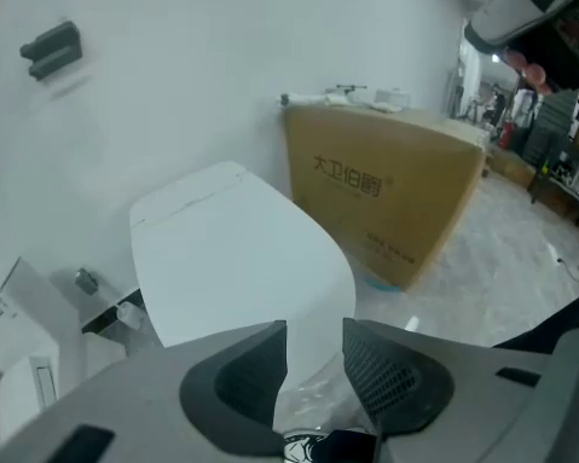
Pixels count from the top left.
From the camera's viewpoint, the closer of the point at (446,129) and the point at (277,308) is the point at (277,308).
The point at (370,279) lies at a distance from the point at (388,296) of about 4.6 in.
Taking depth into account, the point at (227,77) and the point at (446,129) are 31.7 in apart.
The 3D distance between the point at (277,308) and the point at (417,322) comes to 27.6 in.
